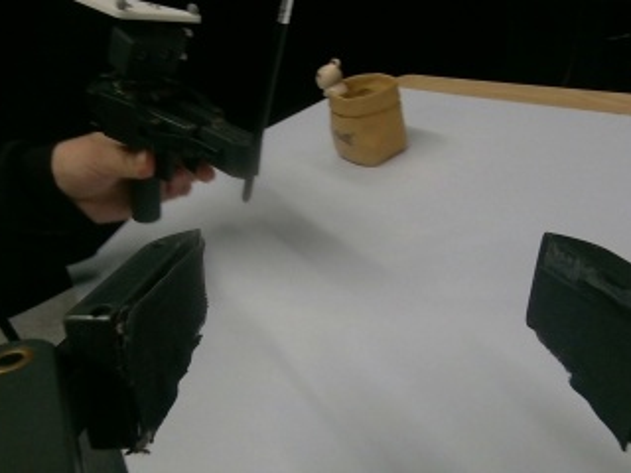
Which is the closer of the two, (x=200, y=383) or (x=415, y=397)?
(x=415, y=397)

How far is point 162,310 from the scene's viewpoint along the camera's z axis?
0.077 m

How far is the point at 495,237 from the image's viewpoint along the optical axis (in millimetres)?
314

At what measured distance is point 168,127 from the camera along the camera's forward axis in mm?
274

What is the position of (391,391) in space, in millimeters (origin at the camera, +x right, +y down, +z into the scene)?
(42, 85, 235)

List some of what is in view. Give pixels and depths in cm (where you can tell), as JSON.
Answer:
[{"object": "small tan holder", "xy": [365, 119], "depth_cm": 42.5}, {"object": "stick", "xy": [273, 89]}]

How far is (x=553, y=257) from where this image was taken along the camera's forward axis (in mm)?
89

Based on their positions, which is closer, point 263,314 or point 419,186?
point 263,314

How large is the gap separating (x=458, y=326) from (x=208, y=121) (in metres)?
0.210

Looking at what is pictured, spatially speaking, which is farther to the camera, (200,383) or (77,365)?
(200,383)

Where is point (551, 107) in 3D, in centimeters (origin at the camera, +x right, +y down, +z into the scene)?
(25.5, -14.0, 45.6)

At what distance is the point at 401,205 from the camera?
380mm

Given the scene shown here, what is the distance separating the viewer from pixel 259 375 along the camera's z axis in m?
0.270

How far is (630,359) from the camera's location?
69mm

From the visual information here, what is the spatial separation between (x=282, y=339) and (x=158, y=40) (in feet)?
0.700

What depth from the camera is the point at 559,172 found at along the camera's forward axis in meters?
0.357

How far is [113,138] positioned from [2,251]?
159mm

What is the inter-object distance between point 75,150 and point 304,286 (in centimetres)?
20.0
